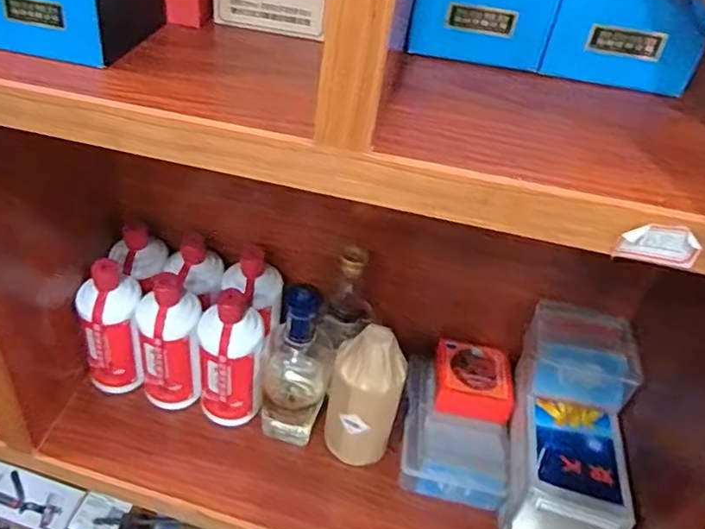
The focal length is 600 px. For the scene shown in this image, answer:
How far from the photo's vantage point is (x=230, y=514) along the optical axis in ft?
2.451

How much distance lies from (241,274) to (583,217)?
48.1 cm

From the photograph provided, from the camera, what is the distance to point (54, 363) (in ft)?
2.394

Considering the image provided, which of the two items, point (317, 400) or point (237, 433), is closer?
point (317, 400)

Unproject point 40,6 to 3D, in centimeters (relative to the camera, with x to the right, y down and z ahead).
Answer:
(-21.0, -17.4, 36.8)

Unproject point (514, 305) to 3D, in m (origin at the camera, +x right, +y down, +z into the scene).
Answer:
(0.193, 0.046, 0.771)

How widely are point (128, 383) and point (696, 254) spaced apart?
26.05 inches

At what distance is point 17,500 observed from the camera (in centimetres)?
116.9

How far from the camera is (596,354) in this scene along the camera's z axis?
2.266 feet

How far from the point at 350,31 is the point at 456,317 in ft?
1.794

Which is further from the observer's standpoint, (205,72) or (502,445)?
(502,445)

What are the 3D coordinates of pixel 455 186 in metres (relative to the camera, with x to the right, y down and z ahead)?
(0.057, -0.045, 0.348)

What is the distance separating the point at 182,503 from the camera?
743 mm

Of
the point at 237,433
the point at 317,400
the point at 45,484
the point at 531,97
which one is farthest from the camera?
the point at 45,484

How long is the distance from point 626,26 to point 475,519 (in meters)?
0.558

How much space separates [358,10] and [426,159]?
0.096m

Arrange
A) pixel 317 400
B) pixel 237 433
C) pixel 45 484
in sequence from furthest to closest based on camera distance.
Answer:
1. pixel 45 484
2. pixel 237 433
3. pixel 317 400

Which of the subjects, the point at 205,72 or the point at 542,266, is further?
the point at 542,266

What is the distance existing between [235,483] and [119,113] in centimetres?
54.4

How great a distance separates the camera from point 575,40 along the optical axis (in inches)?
17.29

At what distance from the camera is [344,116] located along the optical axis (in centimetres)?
32.7

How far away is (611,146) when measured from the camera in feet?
1.281

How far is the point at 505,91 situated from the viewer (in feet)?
1.437
